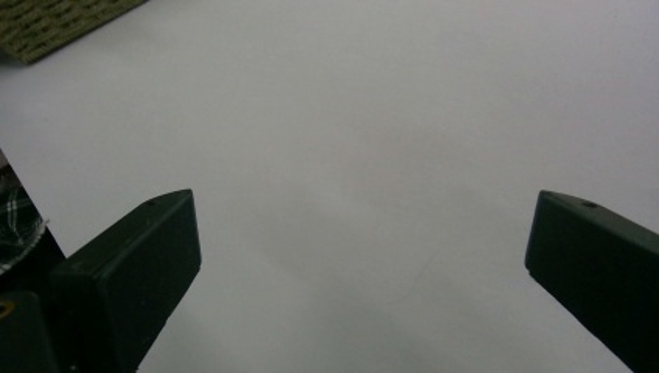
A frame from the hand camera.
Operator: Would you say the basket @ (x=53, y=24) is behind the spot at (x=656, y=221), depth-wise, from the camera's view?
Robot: yep
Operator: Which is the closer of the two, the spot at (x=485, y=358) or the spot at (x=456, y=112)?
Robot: spot at (x=485, y=358)
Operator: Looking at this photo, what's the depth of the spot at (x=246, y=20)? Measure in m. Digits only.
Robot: 0.335
